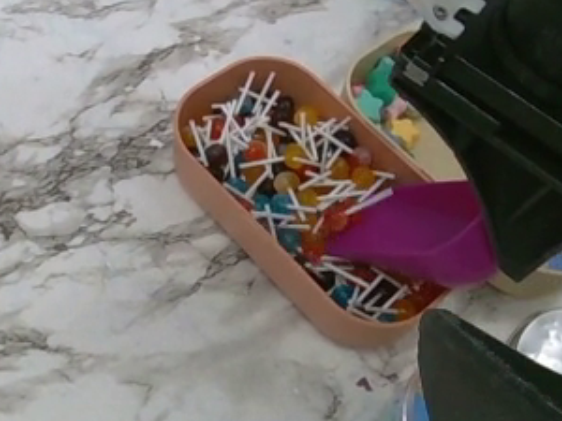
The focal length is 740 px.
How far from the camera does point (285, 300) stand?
42.8 cm

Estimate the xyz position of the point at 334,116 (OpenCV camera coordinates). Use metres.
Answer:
(0.032, -0.058, 0.461)

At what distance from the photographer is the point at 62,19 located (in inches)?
20.01

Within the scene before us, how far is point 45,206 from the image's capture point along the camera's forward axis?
432mm

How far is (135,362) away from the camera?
39.4 cm

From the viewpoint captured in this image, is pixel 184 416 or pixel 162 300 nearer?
pixel 184 416

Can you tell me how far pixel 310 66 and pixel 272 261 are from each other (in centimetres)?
17.2

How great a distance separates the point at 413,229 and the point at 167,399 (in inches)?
6.26

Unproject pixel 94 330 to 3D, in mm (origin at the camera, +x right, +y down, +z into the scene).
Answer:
(-103, 66, 399)

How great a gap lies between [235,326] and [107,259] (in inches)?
3.30

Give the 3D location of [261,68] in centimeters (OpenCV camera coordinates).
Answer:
(-1.3, -8.9, 46.5)

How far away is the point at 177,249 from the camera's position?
1.419 feet

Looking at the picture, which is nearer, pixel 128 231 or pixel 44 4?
pixel 128 231

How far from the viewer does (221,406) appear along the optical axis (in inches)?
15.34

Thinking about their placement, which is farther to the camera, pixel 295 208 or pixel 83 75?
pixel 83 75

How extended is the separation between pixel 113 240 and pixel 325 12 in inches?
9.64

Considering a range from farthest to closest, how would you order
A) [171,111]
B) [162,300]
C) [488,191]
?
[171,111] → [162,300] → [488,191]

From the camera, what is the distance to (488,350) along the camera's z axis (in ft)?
0.388

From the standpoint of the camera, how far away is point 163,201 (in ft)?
1.468

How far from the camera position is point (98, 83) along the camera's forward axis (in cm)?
48.5

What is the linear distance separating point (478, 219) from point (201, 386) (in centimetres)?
16.9

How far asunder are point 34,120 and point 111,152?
54 mm

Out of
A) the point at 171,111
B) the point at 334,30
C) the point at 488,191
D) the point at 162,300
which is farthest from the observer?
the point at 334,30
